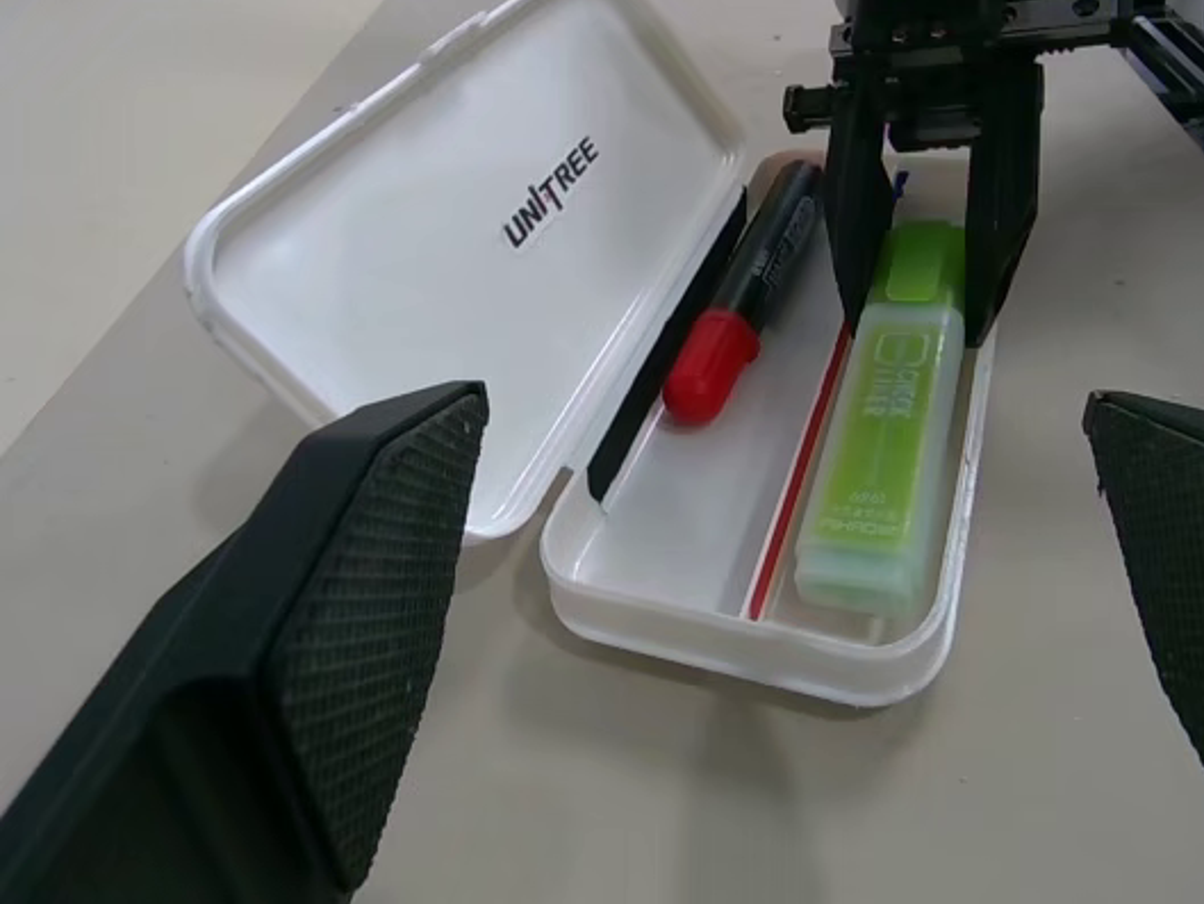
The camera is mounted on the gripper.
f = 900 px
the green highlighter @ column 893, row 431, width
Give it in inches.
Around 1.0 in across.
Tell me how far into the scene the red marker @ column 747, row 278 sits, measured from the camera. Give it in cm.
Estimated at 25.5 cm.
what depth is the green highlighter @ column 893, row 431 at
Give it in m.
The depth is 0.198 m.
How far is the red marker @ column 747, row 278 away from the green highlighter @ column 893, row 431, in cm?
It comes to 7.5 cm.
